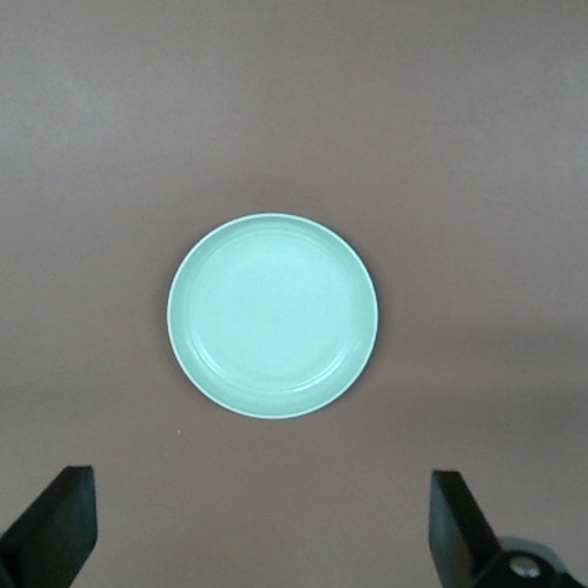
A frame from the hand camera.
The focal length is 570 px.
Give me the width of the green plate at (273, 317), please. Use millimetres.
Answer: 201 millimetres.
